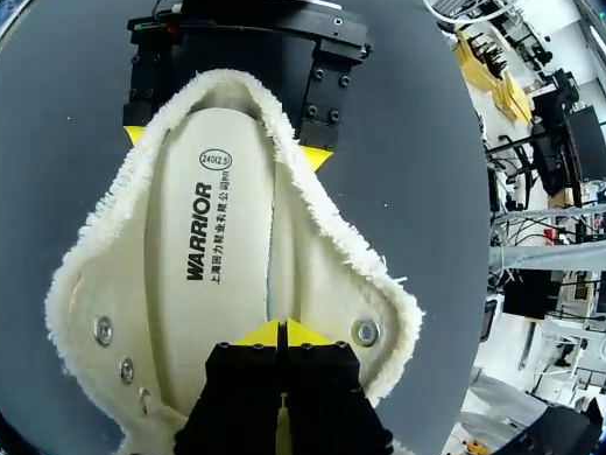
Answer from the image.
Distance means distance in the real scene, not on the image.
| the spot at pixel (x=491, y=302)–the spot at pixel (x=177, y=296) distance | 117cm |
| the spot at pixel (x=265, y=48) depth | 16cm |
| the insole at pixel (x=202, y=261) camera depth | 11cm |
